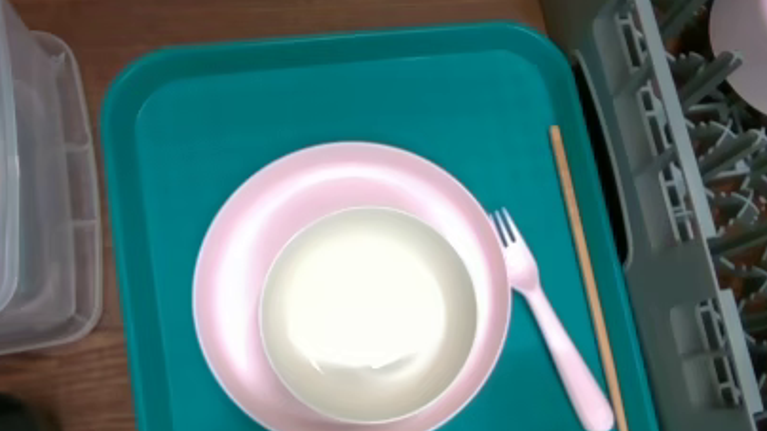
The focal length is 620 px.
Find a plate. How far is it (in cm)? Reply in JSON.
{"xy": [338, 177], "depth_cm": 38.8}
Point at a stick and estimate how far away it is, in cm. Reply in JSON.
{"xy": [555, 131], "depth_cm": 43.1}
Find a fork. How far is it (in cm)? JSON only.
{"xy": [583, 390], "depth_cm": 39.8}
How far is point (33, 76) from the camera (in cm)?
35.1
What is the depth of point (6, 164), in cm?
26.6
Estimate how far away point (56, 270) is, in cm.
35.1
